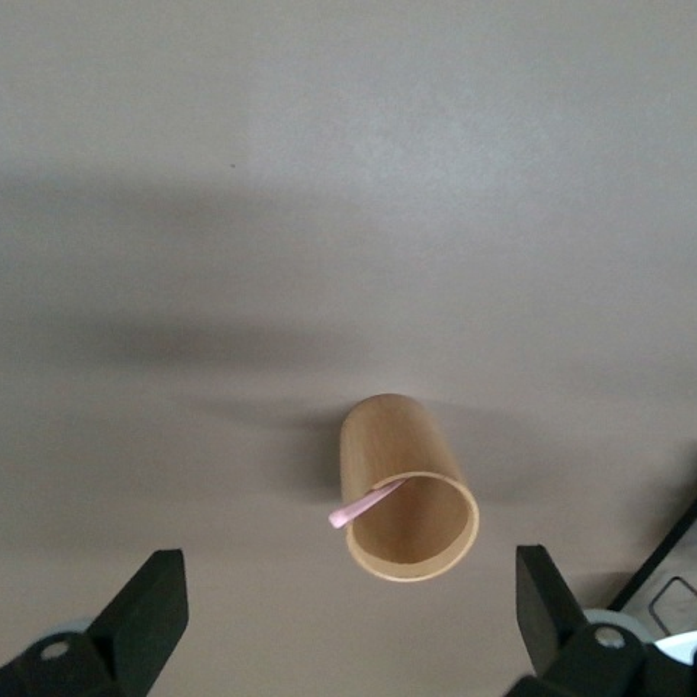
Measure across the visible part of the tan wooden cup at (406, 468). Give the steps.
Physical size ≈ 13.6 cm
Edge pixels: (399, 396), (418, 579)
Size in the image = √((418 - 399)² + (579 - 396)²) = 184 px
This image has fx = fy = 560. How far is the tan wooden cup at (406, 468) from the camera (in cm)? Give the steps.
Depth = focal length · physical size / size in the image = 560 · 13.6 / 184 = 41.4 cm
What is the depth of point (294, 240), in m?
0.406
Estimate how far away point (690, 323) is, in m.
0.463
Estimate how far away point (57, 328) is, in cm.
40.4
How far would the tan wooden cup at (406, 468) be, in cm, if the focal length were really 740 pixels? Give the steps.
Depth = focal length · physical size / size in the image = 740 · 13.6 / 184 = 54.7 cm
